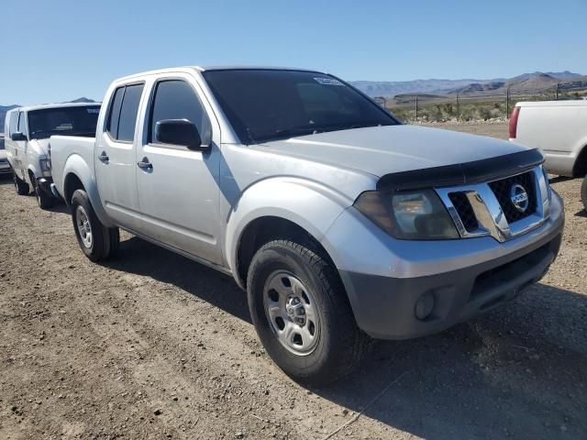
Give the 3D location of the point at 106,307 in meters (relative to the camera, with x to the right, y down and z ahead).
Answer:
(-1.64, 0.77, 4.41)

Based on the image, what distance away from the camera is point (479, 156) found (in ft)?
9.03

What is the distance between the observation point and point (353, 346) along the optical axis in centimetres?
272

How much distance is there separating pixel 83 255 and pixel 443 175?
491 centimetres

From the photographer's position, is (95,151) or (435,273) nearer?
(435,273)

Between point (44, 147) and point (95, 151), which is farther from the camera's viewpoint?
point (44, 147)

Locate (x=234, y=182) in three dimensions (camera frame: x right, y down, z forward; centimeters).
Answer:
(-38, -24, 322)

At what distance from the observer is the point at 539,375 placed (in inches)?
117

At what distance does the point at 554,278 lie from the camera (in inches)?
171

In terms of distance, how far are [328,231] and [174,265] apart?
3.29m

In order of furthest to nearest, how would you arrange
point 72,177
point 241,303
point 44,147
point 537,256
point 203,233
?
point 44,147 > point 72,177 > point 241,303 > point 203,233 > point 537,256

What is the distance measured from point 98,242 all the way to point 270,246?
3191 mm

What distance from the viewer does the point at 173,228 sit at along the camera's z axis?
392cm

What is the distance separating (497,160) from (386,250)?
2.92ft

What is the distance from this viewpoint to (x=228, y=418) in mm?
2762

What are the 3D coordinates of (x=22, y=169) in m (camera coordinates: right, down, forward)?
(-5.70, -1.07, 10.58)

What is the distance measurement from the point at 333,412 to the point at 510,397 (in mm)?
983

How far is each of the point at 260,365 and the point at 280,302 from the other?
1.71ft

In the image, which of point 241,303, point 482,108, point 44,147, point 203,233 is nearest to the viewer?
point 203,233

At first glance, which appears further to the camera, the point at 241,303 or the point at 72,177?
the point at 72,177

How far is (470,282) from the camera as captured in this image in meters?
2.47

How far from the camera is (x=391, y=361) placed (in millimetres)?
3242

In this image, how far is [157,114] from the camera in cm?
418
